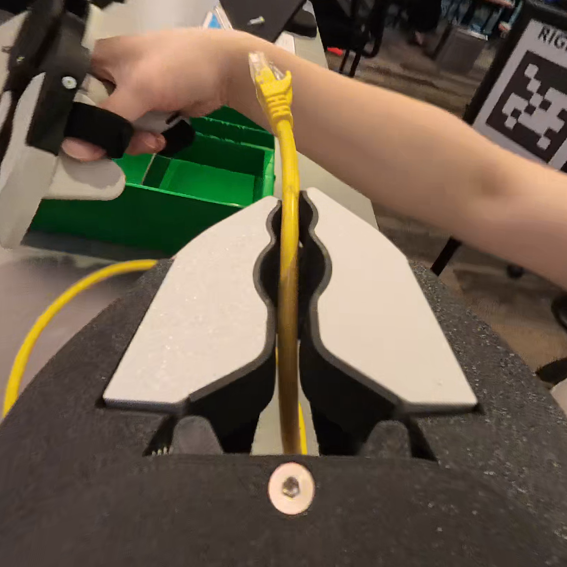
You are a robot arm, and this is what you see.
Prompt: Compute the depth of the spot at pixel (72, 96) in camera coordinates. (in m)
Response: 0.183 m

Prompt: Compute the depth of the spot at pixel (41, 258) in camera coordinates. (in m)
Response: 0.404 m

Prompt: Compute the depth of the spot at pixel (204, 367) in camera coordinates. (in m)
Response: 0.073 m

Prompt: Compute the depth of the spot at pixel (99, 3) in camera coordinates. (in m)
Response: 0.211 m

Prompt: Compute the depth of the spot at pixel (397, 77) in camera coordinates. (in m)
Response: 3.158 m

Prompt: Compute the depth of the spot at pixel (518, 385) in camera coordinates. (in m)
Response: 0.069 m

